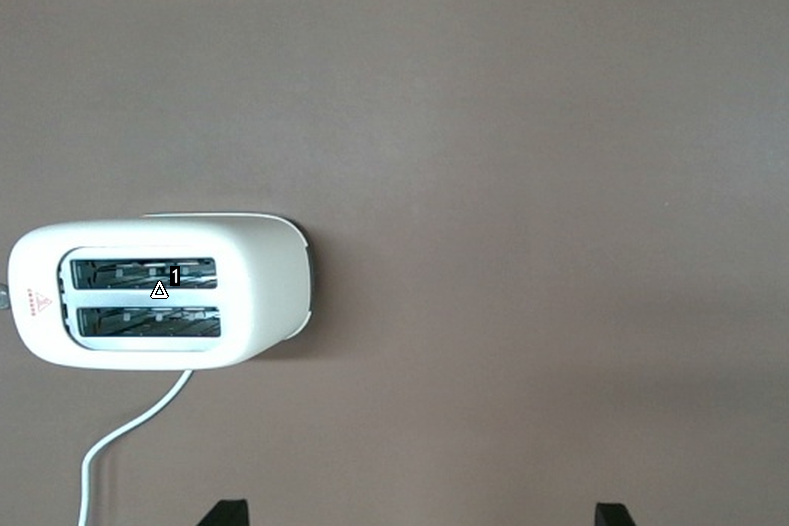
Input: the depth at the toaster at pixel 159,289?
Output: 50.0 cm
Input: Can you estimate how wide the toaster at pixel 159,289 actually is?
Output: 13.4 cm
